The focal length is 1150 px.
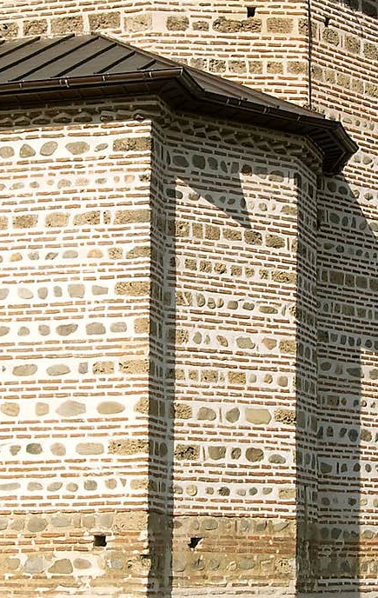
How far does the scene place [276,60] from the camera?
38.8 feet

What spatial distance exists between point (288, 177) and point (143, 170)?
1617mm

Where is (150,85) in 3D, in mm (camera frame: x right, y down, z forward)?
(-332, -1847, 10059)

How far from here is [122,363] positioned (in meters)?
9.72

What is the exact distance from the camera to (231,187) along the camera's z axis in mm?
10658

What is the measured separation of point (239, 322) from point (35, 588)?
9.74ft

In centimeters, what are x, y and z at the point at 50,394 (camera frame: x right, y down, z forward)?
(-118, 82, 980)

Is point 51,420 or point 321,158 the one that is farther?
point 321,158

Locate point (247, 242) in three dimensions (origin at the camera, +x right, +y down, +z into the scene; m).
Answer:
(0.54, -0.52, 10.61)

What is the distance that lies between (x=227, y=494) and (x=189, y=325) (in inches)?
60.1

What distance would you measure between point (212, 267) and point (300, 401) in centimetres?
151

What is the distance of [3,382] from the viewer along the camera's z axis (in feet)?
32.6

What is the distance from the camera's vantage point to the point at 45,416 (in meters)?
9.77

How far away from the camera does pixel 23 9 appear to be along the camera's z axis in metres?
12.1

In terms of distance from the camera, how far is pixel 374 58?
12651 millimetres

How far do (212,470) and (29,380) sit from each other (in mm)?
1777

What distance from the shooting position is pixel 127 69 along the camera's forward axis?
10.2 m

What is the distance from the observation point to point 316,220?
1165 centimetres

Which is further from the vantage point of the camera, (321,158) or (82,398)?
(321,158)

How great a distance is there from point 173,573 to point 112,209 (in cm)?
318
